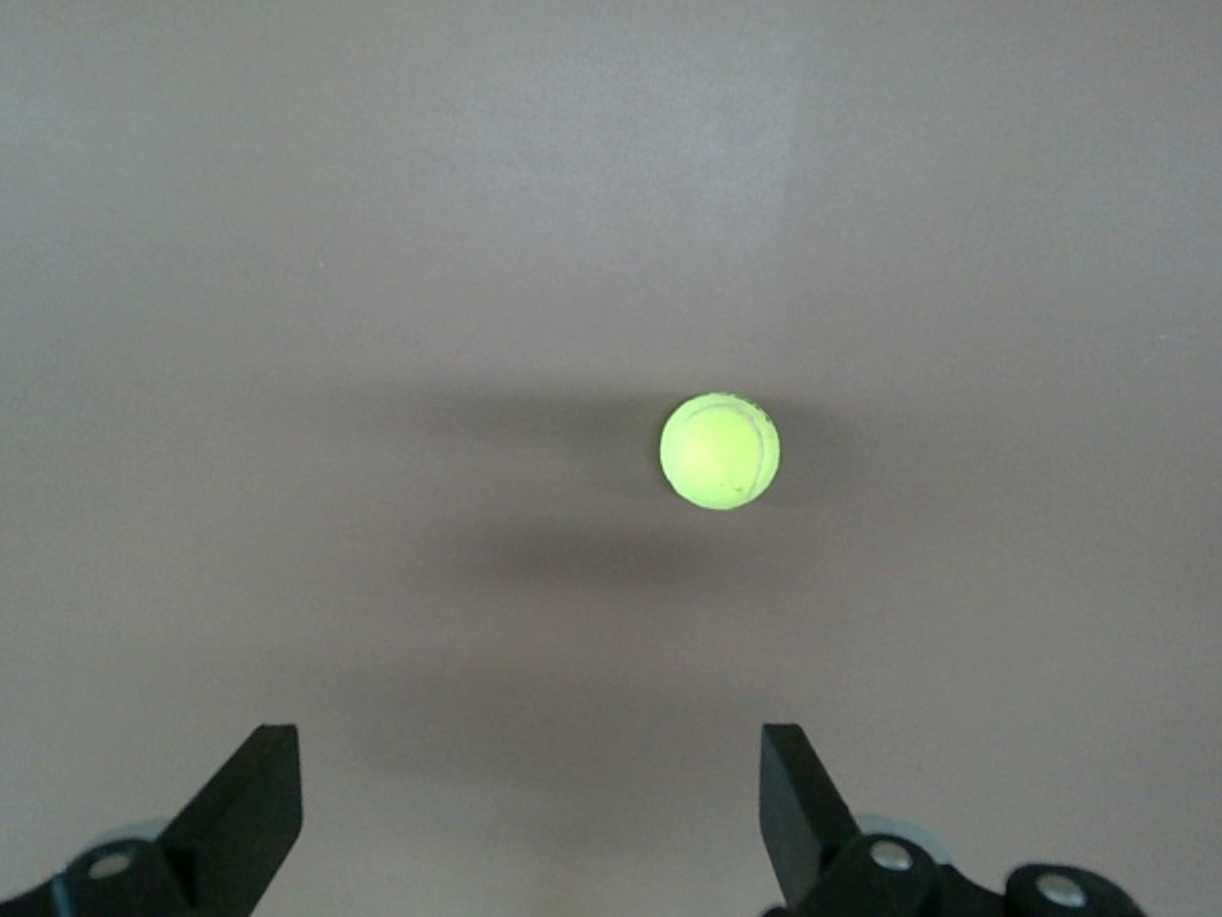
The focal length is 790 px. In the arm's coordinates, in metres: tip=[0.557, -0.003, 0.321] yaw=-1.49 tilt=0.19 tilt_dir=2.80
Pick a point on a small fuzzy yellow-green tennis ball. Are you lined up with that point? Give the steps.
Small fuzzy yellow-green tennis ball: pixel (722, 451)
Going straight down, the gripper lands at: (605, 408)
Error right in the picture ≈ 0.065 m
Error up in the picture ≈ -0.013 m
Picture right, in the arm's axes = (cos(yaw), sin(yaw)) = (cos(-1.49), sin(-1.49)) = (0.081, -0.997)
Picture up, in the arm's axes = (-sin(yaw), cos(yaw)) = (0.997, 0.081)
Move = error right × picture right + error up × picture up = 0.065 × (0.081, -0.997) + (-0.013) × (0.997, 0.081) = (-0.008, -0.066) m
New position = tip + move = (0.557, -0.003) + (-0.008, -0.066) = (0.549, -0.069) m
Length of the move = √((-0.008)² + (-0.066)²) = 0.066 m
Lined up (within 0.02 m)? 0.066 ≥ 0.02, so no
